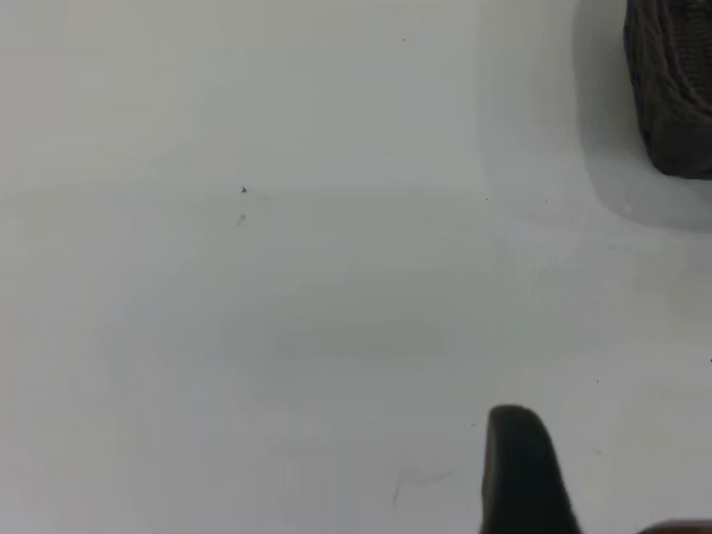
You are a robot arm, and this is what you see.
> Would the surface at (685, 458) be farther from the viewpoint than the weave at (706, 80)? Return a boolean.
False
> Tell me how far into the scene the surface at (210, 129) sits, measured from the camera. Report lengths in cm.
53.2
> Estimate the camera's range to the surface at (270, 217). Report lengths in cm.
50.1
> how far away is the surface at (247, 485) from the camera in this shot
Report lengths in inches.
16.7
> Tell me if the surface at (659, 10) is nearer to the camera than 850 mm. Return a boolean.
True
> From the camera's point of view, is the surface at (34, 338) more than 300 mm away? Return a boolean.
True
